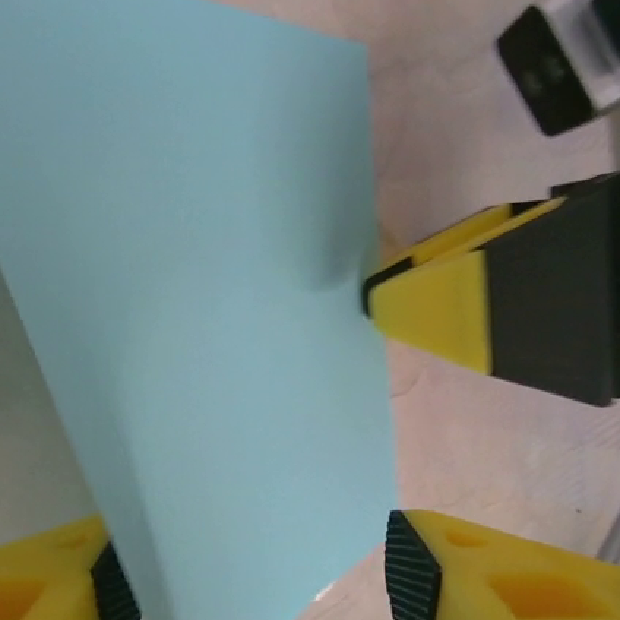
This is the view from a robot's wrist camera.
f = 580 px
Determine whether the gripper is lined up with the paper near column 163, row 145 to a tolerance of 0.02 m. no
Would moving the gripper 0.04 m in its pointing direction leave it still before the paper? yes
